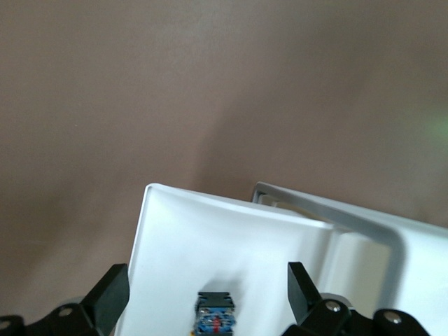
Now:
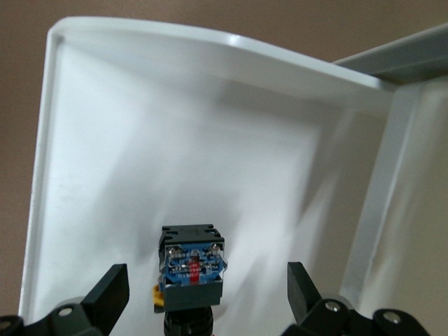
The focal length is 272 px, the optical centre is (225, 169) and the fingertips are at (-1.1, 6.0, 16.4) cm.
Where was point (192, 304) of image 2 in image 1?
out of view
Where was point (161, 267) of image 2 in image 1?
[196, 320]
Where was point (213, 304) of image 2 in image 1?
out of view
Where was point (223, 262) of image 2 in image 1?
[234, 320]
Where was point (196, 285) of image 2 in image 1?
[216, 334]
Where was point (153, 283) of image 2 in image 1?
[189, 329]
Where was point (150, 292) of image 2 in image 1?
[187, 335]
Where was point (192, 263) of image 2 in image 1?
[215, 319]
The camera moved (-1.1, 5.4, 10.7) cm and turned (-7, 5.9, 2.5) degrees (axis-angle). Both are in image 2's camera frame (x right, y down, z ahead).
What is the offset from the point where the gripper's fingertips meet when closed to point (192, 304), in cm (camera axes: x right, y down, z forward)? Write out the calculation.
Match in image 1: out of view, so can't triangulate
Depth: about 14.7 cm
Right of the camera = (x - centre x) * depth / focal length = (192 - 225) * 14.7 / 272 = -1.8 cm
Down from the camera = (y - centre y) * depth / focal length = (304 - 169) * 14.7 / 272 = 7.3 cm
Offset = (right, down, depth) - fingertips = (-1.8, 7.3, 14.7) - (-1.1, 6.0, 16.4) = (-0.7, 1.3, -1.7) cm
Between the fingers? maybe
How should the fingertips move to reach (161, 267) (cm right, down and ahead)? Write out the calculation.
Match in image 1: (196, 320)
Lens distortion: small
Corrected for the turn = (196, 320) rotated by (7, -5.9, -2.5) degrees = (175, 283)
Parallax in y = 283 - 267 = 16 px
Pixels from centre = 283 - 169 = 114 px
Depth = (focal length * move down - pixels from centre * move ahead) / parallax = (272 * 5.4 - 114 * 10.7) / 16 = (1468.8 - 1219.8) / 16 = 249 / 16 = 15.6 cm
Right of the camera = (x - centre x) * depth / focal length = (161 - 225) * 15.6 / 272 = -3.7 cm
Down from the camera = (y - centre y) * depth / focal length = (267 - 169) * 15.6 / 272 = 5.6 cm
Offset = (right, down, depth) - fingertips = (-3.7, 5.6, 15.6) - (-1.1, 6.0, 16.4) = (-2.6, -0.4, -0.8) cm
Between the fingers? maybe
